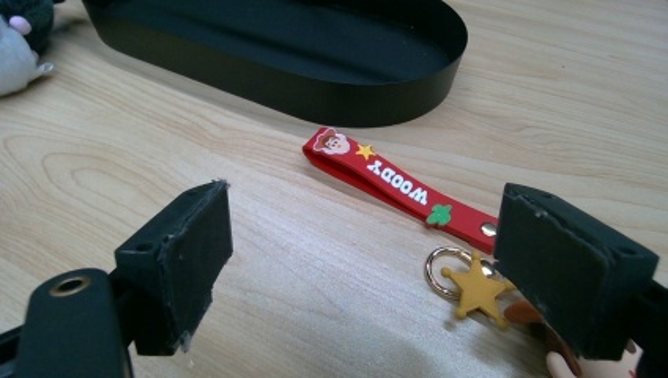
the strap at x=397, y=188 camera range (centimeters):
16
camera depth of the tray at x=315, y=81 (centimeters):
18
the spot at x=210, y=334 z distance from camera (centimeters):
12
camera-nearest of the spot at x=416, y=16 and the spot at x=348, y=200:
spot at x=348, y=200
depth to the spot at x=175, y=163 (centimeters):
18
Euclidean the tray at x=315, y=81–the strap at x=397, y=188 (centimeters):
7
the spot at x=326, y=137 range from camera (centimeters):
17
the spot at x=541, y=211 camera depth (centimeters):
8
